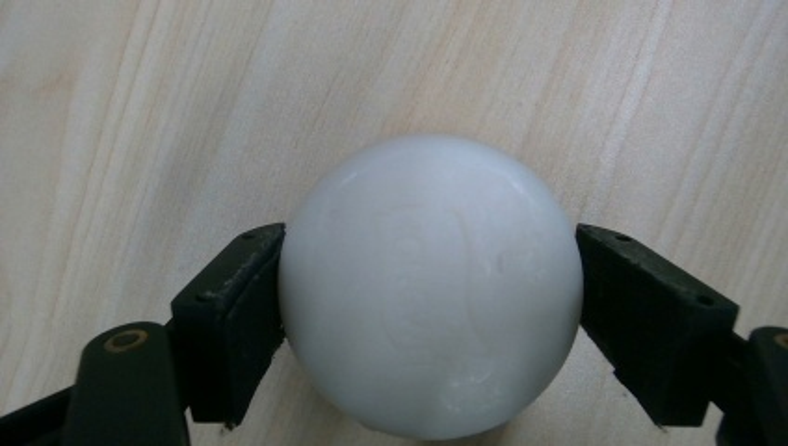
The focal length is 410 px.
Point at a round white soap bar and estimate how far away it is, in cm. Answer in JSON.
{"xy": [430, 272], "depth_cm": 7.0}
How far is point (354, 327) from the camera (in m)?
0.072
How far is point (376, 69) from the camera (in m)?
0.115
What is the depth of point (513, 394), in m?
0.073
